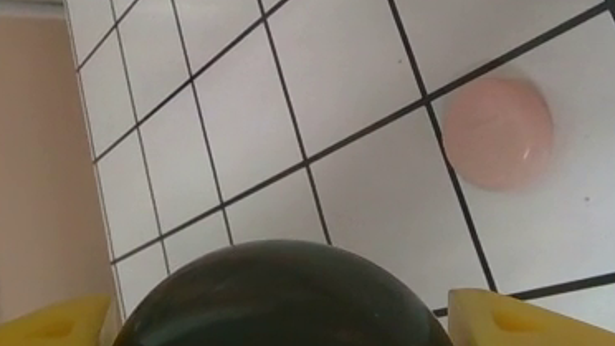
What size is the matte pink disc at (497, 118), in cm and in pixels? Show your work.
Actual size ≈ 5.0 cm
Endpoints: (497, 75), (497, 191)
Apparent size = 191 - 75 = 116 px
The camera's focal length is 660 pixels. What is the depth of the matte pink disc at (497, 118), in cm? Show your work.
Distance from the camera = focal length × actual size / apparent size = 660 × 5.0 / 116 = 28.4 cm
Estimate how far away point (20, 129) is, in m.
0.690
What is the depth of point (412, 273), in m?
0.337
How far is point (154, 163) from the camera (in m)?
0.552
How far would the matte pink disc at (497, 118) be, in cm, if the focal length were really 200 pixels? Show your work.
Distance from the camera = focal length × actual size / apparent size = 200 × 5.0 / 116 = 8.6 cm
